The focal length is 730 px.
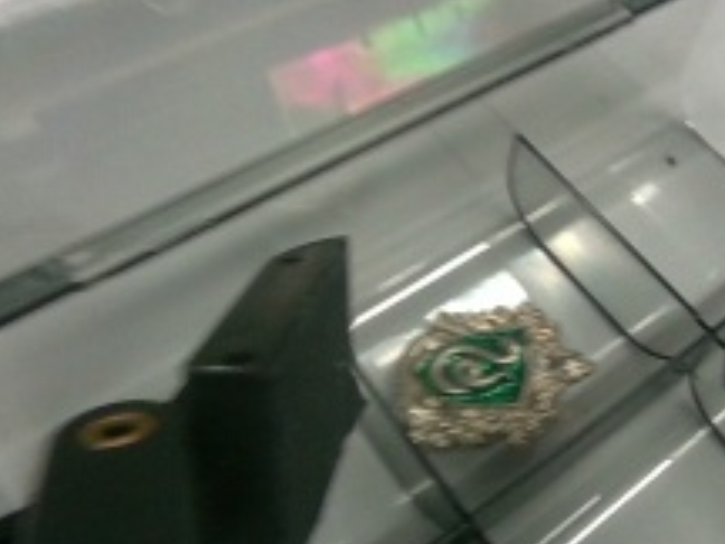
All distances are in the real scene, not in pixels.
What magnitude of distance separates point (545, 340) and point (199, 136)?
10.3 centimetres

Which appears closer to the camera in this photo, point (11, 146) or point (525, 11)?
point (11, 146)

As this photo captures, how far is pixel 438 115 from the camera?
0.14 m

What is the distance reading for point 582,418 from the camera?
147mm

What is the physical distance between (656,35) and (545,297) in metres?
0.07

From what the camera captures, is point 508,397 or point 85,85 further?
point 85,85

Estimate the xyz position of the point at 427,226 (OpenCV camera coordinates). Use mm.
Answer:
(16, -11, 174)

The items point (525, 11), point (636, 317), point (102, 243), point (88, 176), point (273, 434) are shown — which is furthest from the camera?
point (525, 11)

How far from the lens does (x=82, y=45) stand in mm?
210

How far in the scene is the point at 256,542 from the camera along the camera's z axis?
74 mm

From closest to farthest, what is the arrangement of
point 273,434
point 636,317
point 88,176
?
point 273,434
point 636,317
point 88,176

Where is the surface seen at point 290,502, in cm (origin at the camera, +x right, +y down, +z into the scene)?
(-0.7, 2.3, 7.5)

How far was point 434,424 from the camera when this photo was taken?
142 millimetres

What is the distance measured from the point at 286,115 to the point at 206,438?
0.13 m

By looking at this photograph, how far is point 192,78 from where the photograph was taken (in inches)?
7.97

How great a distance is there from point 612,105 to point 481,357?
7.8 centimetres

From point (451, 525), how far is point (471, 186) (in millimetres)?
83

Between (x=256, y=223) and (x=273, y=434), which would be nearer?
(x=273, y=434)

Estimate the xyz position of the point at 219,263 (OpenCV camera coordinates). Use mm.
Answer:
(-31, -2, 169)

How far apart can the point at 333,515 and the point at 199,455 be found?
73 mm

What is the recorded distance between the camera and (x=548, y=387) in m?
0.14

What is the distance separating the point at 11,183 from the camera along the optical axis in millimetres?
186

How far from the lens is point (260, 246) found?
0.17m
